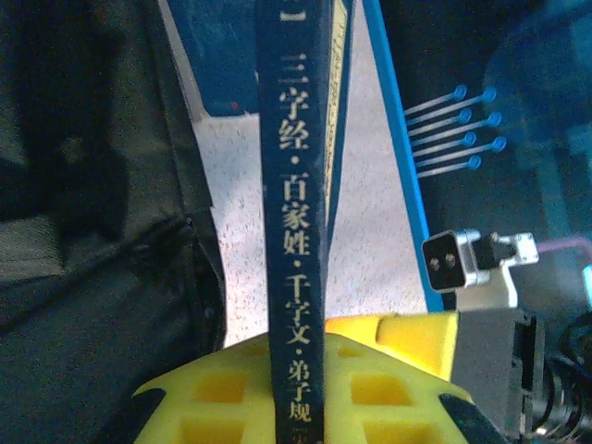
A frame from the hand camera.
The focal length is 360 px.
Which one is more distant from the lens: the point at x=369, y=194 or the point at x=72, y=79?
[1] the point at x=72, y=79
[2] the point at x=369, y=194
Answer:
[2]
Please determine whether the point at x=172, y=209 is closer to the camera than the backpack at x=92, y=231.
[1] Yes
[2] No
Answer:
[2]
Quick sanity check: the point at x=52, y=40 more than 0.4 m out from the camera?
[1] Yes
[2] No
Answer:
[2]
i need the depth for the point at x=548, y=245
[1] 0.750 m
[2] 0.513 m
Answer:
[2]
